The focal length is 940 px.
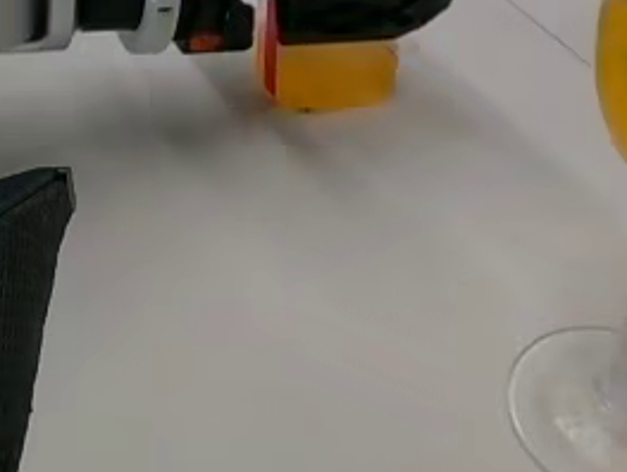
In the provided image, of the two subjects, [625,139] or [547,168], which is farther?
[547,168]

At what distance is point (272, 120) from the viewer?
0.378m

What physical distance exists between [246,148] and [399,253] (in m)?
0.076

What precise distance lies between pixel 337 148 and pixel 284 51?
0.151 feet

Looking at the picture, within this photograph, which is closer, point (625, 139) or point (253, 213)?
point (625, 139)

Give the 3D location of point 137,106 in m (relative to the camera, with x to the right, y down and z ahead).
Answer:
(-0.071, -0.053, 0.374)

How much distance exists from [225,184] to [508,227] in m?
0.105

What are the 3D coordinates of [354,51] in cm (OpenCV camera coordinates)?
(1.7, -7.6, 38.0)

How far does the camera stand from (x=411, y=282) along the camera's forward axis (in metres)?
0.319

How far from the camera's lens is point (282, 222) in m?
0.333

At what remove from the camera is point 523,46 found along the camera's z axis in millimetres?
445

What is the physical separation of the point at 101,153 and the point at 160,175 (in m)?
0.025

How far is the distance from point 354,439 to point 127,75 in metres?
0.197

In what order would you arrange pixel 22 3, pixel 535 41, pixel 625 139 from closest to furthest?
1. pixel 625 139
2. pixel 22 3
3. pixel 535 41

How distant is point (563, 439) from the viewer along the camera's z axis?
27.6cm

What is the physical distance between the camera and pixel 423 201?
13.82 inches

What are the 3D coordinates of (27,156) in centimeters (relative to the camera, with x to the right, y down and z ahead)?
(-10.5, -3.0, 34.2)

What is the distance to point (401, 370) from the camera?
0.952 ft

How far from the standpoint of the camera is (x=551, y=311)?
31.4cm

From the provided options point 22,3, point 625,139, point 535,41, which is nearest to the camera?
point 625,139

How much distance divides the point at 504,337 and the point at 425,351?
27 mm

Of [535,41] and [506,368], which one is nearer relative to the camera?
[506,368]

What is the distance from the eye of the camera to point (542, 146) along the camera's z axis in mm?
385
